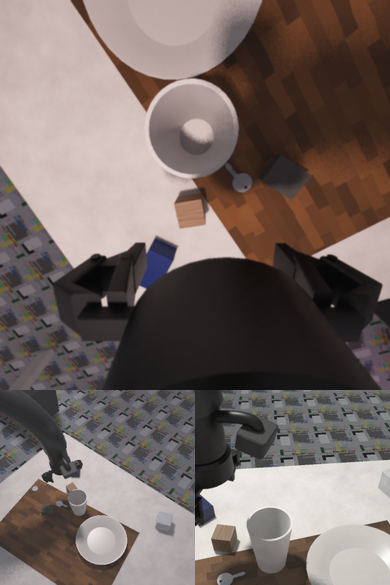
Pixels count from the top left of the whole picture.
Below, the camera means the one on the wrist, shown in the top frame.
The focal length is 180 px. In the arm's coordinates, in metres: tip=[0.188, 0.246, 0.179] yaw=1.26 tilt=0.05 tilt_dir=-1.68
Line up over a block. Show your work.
Block: pixel (190, 210)
Spot straight below the gripper: (207, 197)
Offset right in the image ≈ -0.020 m
Offset up in the image ≈ -0.007 m
Image right, in the arm's axes = (cos(yaw), sin(yaw)) = (cos(1.26), sin(1.26)) = (0.306, 0.952)
Image up, in the arm's axes = (-sin(yaw), cos(yaw)) = (-0.952, 0.306)
Move = offset right · image right + offset up · image up = -0.020 · (0.306, 0.952) + (-0.007) · (-0.952, 0.306) = (0.001, -0.021) m
Goal = tip + move = (0.188, 0.246) + (0.001, -0.021) = (0.189, 0.225) m
Distance to move = √(0.001² + (-0.021)²) = 0.021 m
Lined up already (within 0.02 m)? 0.021 ≥ 0.02, so no
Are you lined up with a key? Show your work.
Key: pixel (239, 180)
Spot straight below the gripper: (207, 197)
Offset right in the image ≈ 0.040 m
Offset up in the image ≈ 0.025 m
Image right, in the arm's axes = (cos(yaw), sin(yaw)) = (cos(1.26), sin(1.26)) = (0.306, 0.952)
Image up, in the arm's axes = (-sin(yaw), cos(yaw)) = (-0.952, 0.306)
Move = offset right · image right + offset up · image up = 0.040 · (0.306, 0.952) + 0.025 · (-0.952, 0.306) = (-0.012, 0.046) m
Goal = tip + move = (0.188, 0.246) + (-0.012, 0.046) = (0.176, 0.292) m
Distance to move = √((-0.012)² + 0.046²) = 0.048 m
Lined up (within 0.02 m)? 0.048 ≥ 0.02, so no
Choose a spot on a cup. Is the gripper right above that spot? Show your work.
Cup: pixel (191, 128)
Spot straight below the gripper: (207, 197)
Offset right in the image ≈ -0.022 m
Offset up in the image ≈ 0.087 m
Image right, in the arm's axes = (cos(yaw), sin(yaw)) = (cos(1.26), sin(1.26)) = (0.306, 0.952)
Image up, in the arm's axes = (-sin(yaw), cos(yaw)) = (-0.952, 0.306)
Move = offset right · image right + offset up · image up = -0.022 · (0.306, 0.952) + 0.087 · (-0.952, 0.306) = (-0.090, 0.006) m
Goal = tip + move = (0.188, 0.246) + (-0.090, 0.006) = (0.098, 0.252) m
Distance to move = √((-0.090)² + 0.006²) = 0.090 m
Lined up (within 0.02 m)? 0.090 ≥ 0.02, so no
